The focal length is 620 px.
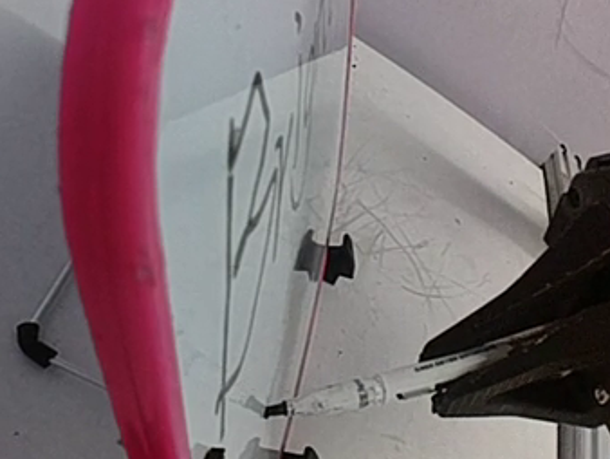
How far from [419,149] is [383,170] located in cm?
8.0

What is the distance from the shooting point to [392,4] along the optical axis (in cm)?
71.5

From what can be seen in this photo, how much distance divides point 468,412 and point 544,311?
41 millimetres

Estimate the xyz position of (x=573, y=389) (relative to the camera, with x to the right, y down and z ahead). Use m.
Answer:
(0.097, 0.057, 0.202)

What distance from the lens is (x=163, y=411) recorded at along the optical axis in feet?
0.20

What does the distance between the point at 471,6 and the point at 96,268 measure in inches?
28.82

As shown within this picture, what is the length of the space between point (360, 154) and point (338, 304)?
0.18m

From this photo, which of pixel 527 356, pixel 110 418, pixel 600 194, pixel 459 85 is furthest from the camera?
pixel 459 85

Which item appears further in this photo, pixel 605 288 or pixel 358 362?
pixel 358 362

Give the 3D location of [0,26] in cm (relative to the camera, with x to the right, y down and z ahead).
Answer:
(-23.7, -16.0, 42.4)

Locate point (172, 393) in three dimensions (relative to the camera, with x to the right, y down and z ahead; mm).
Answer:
(-13, 17, 61)

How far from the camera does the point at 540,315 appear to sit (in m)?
0.20

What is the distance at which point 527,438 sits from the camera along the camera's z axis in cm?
43.8

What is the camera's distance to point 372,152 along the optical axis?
1.876ft

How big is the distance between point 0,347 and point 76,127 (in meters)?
0.28

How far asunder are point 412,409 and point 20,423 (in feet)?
0.81

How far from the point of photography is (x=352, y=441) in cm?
35.8

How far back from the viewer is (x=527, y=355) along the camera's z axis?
181 mm

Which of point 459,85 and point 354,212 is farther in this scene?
point 459,85

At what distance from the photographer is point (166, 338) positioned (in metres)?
0.06

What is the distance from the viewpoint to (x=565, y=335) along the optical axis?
17.9 centimetres

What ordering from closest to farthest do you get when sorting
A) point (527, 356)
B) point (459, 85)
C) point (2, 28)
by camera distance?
point (527, 356) < point (2, 28) < point (459, 85)
